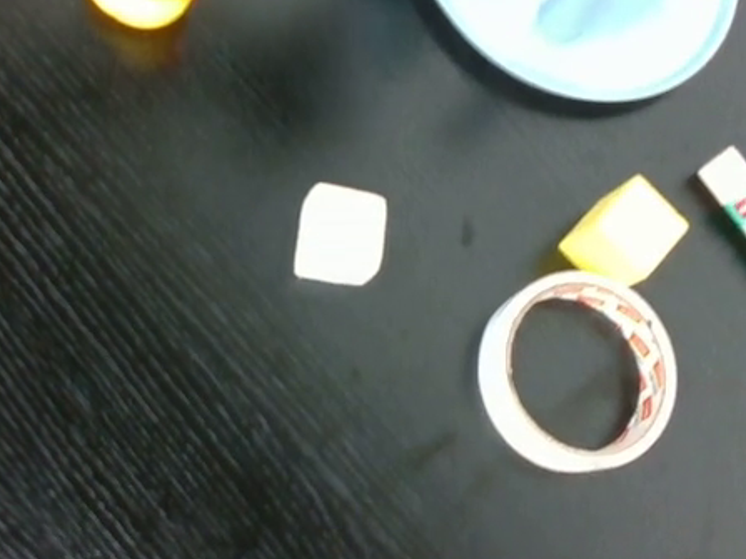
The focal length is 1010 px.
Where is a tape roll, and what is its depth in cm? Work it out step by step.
Position in the image: (609, 299)
Edge pixels: (577, 272), (577, 473)
Span in the image = 473 - 272 = 201 px
Actual span ≈ 9.3 cm
Distance from the camera = focal length * actual span / span in the image = 1010 * 9.3 / 201 = 46.7 cm
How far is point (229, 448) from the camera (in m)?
0.429
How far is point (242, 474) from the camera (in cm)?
42.9
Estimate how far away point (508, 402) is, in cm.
45.0
